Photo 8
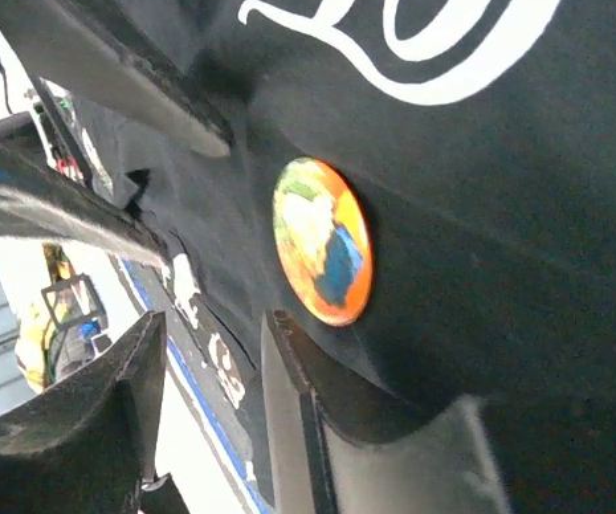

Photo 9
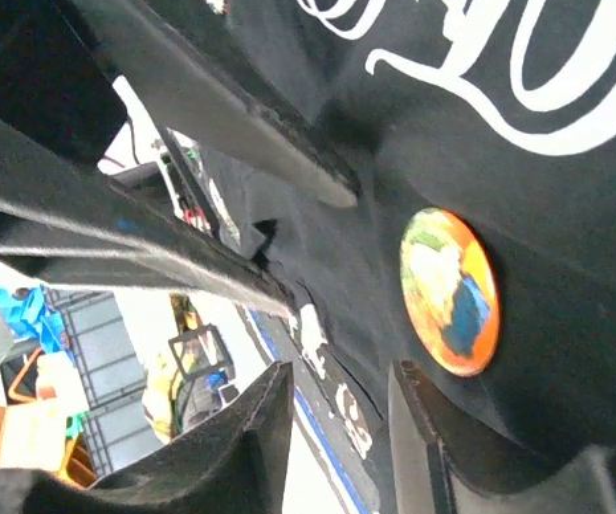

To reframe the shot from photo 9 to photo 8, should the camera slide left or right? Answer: right
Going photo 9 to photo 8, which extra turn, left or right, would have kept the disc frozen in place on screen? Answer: left
